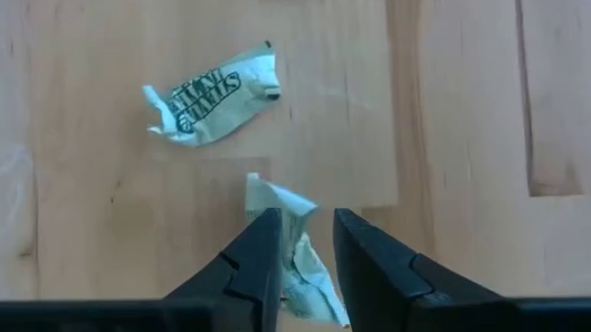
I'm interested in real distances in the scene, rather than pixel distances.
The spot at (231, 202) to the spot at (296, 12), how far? Approx. 3 inches
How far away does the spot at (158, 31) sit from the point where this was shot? Approx. 5 inches
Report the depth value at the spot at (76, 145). Approx. 5 inches
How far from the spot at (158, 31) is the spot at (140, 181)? Approx. 2 inches
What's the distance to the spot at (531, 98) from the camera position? Approx. 5 inches
